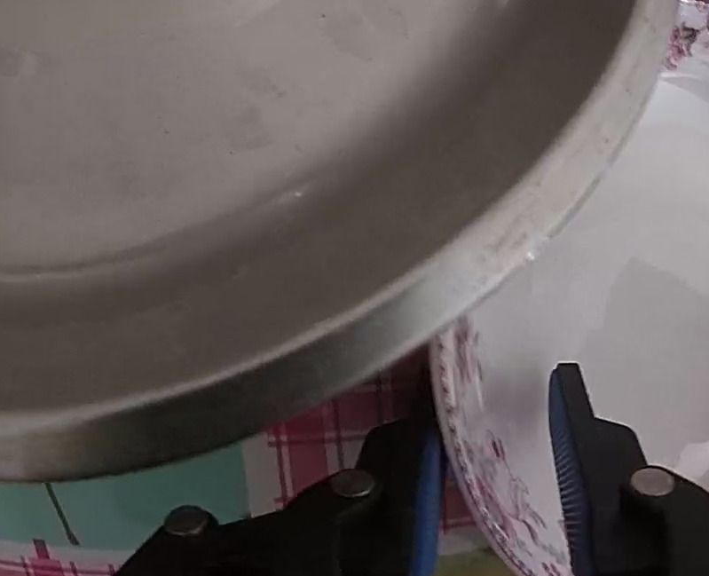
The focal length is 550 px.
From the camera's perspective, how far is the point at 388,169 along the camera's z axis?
3.55 inches

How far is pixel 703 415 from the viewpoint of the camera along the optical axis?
0.141 m

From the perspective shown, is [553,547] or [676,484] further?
[553,547]

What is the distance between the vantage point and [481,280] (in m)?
0.065

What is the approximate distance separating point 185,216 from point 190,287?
0.017 m

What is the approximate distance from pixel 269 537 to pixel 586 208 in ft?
0.358

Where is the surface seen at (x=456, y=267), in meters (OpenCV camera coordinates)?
(0.012, -0.002, 0.064)

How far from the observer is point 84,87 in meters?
0.089

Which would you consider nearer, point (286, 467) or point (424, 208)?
point (424, 208)

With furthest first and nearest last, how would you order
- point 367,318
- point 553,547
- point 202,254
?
point 553,547, point 202,254, point 367,318

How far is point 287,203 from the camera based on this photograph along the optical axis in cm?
9.3

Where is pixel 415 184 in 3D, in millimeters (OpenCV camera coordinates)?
(9, -16, 82)

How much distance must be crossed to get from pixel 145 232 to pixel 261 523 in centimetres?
5.1

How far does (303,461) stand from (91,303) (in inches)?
2.51

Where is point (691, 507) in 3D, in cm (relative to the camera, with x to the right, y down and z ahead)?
(4.5, 3.3, 6.2)

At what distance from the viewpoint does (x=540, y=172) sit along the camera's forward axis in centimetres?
6.7

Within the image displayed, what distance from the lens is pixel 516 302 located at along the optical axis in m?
0.126

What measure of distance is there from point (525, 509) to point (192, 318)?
9.0 centimetres

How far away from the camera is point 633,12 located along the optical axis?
0.236ft

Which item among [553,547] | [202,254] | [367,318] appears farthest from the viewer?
[553,547]

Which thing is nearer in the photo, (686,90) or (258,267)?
(258,267)

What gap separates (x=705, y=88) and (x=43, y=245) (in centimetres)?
17.9

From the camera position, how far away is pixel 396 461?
0.297ft
